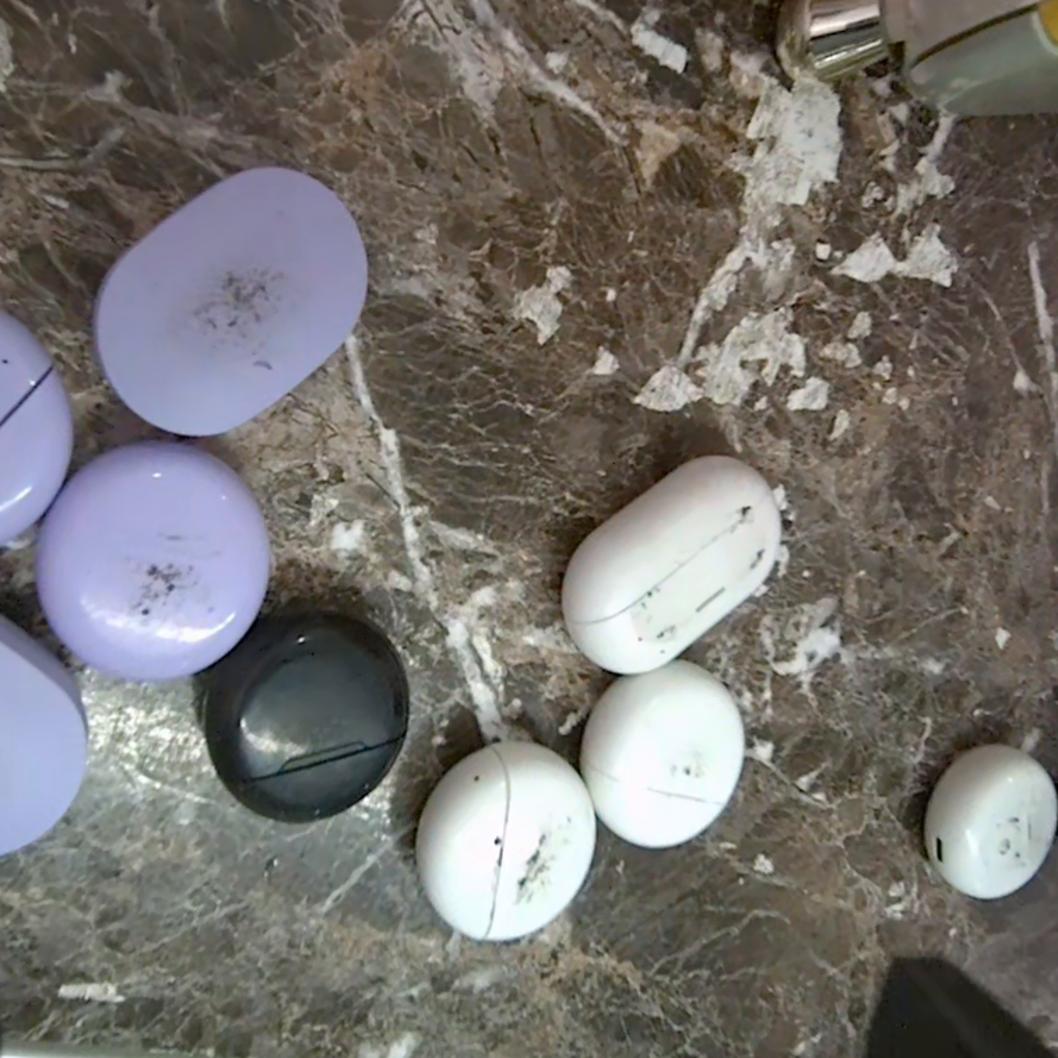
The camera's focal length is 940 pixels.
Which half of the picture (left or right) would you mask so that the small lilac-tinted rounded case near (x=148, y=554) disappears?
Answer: left
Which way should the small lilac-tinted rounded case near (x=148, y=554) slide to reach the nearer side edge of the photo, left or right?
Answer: left
